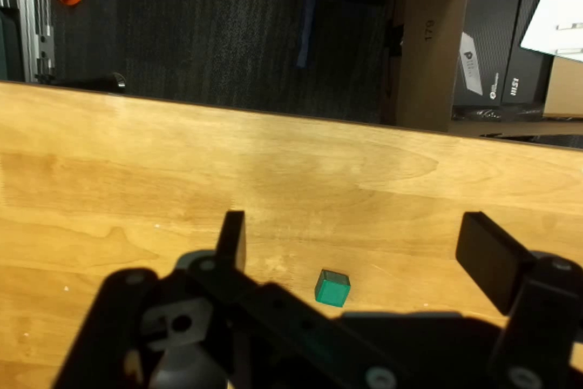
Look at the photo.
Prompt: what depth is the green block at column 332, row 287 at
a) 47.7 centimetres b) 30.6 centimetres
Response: a

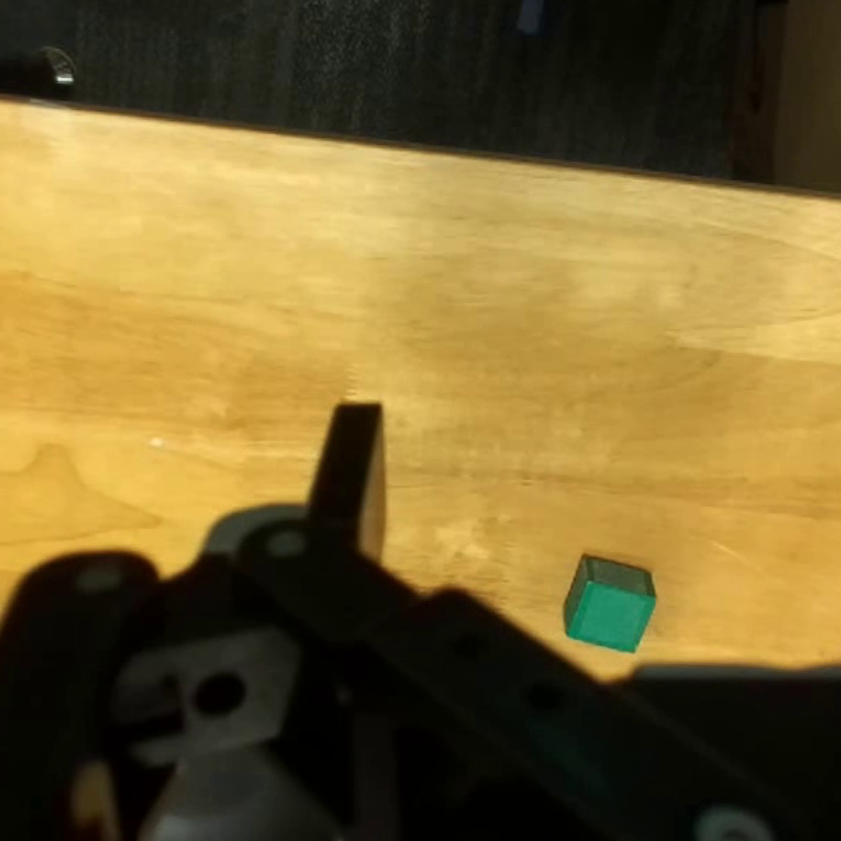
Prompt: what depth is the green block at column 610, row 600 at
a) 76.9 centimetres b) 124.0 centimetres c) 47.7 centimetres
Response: c

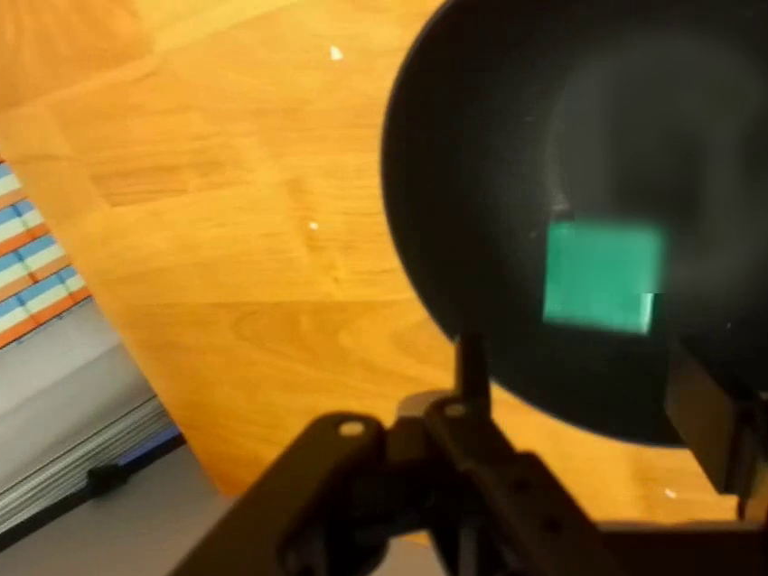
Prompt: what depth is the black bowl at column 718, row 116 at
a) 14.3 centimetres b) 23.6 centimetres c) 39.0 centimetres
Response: b

